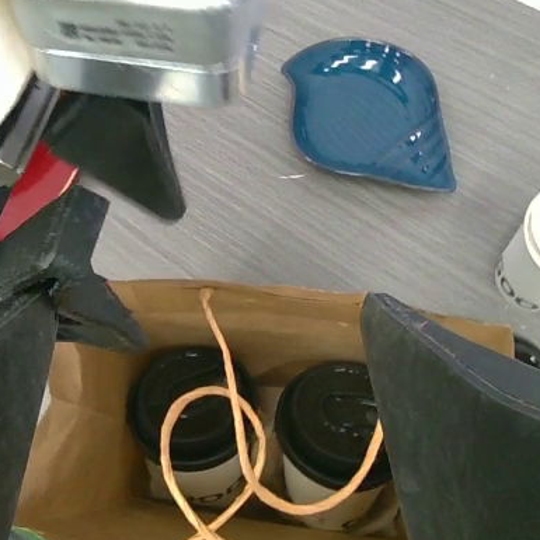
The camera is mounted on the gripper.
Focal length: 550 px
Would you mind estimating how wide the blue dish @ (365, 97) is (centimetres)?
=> 14.5 cm
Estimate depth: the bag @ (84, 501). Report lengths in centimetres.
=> 31.7 cm
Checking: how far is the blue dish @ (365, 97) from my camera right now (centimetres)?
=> 57.5 cm
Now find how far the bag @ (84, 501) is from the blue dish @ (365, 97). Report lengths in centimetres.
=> 45.9 cm
